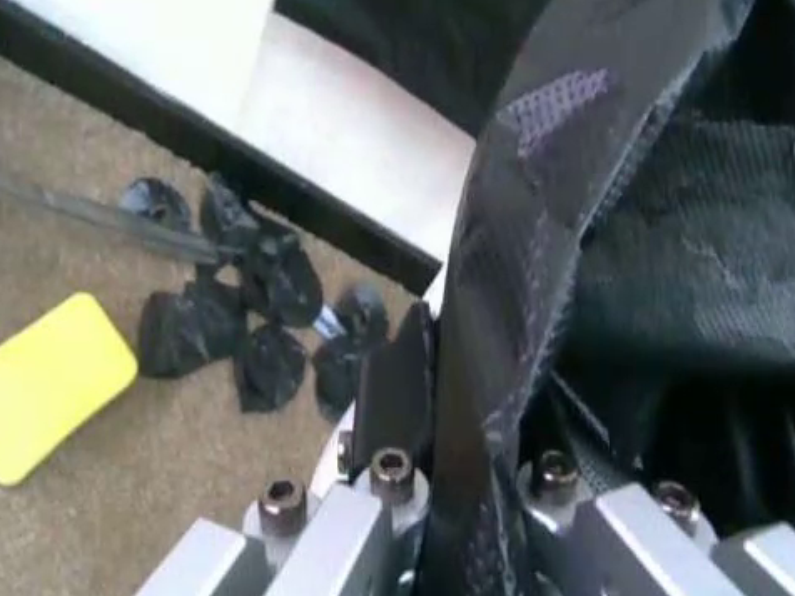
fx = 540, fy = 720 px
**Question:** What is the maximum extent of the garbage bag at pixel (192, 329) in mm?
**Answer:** Roughly 97 mm at its longest.

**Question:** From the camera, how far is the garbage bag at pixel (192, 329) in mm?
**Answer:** Approximately 495 mm.

